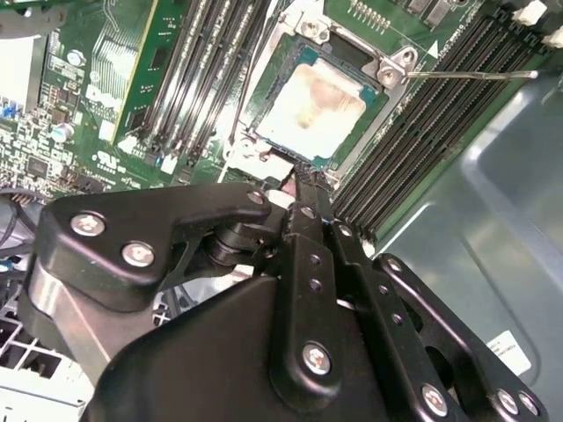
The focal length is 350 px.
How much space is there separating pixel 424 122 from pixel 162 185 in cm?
16.1

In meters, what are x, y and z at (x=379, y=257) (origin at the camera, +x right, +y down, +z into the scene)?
(0.035, 0.017, 0.122)

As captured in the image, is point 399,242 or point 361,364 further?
point 399,242

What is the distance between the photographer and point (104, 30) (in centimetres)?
17.0

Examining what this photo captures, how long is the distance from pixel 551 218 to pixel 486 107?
7.2 centimetres

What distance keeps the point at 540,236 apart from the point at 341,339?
0.124 metres

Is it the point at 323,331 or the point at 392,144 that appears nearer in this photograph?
the point at 323,331

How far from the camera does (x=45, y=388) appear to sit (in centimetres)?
21.4

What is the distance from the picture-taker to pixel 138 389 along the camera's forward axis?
50 millimetres

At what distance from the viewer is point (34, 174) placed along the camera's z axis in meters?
0.218

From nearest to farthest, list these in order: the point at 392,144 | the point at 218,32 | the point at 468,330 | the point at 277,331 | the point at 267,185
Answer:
1. the point at 277,331
2. the point at 468,330
3. the point at 218,32
4. the point at 392,144
5. the point at 267,185

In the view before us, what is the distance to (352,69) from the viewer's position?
0.177 m

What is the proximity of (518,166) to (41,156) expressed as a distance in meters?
0.267

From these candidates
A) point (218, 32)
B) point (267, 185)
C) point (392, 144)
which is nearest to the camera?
point (218, 32)

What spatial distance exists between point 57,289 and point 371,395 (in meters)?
0.065

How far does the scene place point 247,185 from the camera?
0.119 meters

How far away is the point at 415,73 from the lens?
0.579ft

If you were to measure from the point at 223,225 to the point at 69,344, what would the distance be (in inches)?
1.98

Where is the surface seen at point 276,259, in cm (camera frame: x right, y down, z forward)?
(-0.1, 1.4, 10.0)

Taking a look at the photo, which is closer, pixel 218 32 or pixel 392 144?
pixel 218 32

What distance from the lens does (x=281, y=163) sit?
205mm

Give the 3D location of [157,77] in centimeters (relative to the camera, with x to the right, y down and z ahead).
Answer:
(-6.1, -6.5, 17.1)

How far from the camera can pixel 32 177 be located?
21.9 cm
